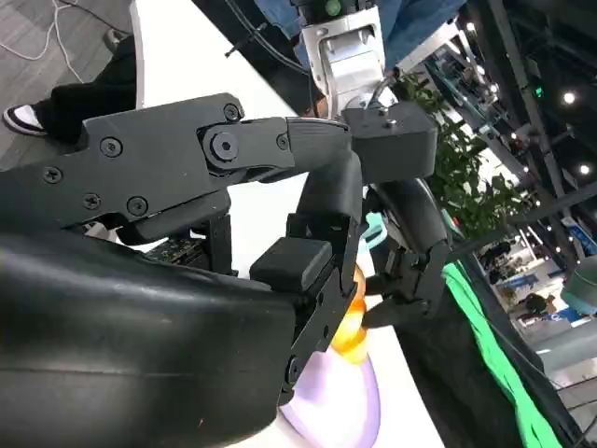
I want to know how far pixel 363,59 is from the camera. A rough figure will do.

I'd say 27 centimeters.

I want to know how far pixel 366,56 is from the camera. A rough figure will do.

I'd say 27 centimeters.

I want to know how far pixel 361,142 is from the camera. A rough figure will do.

I'd say 24 centimeters.

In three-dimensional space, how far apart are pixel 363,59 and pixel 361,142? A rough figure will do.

~8 centimeters

